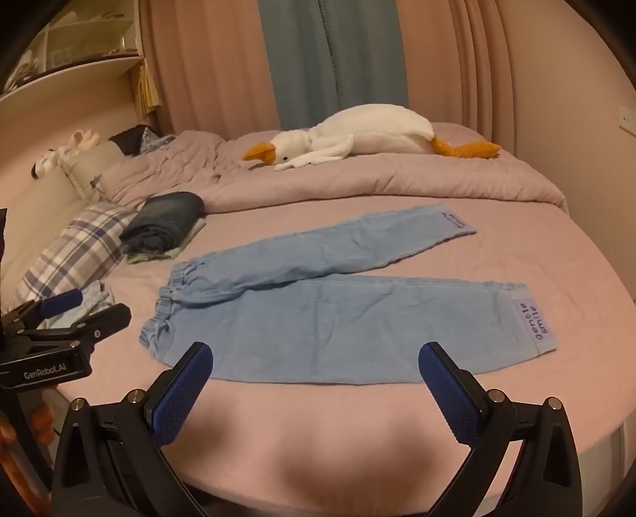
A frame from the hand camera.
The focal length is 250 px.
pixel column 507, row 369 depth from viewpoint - 0.243 m
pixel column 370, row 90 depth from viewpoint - 1.033 m
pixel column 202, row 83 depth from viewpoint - 0.999 m
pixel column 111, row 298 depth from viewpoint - 0.456 m
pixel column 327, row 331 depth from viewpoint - 0.369 m
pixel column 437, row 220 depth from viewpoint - 0.530 m
